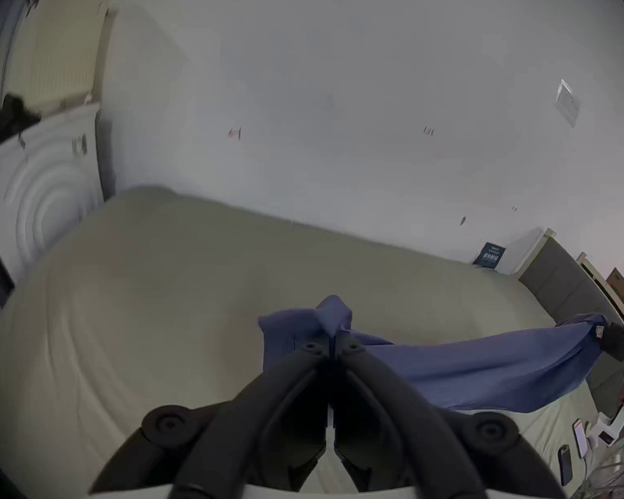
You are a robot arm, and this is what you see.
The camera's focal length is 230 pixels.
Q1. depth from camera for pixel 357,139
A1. Roughly 70.7 centimeters

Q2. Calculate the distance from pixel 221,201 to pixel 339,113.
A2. Roughly 54.9 centimeters

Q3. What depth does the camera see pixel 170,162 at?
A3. Roughly 77.3 centimeters

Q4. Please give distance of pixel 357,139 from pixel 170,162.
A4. Roughly 72.6 centimeters

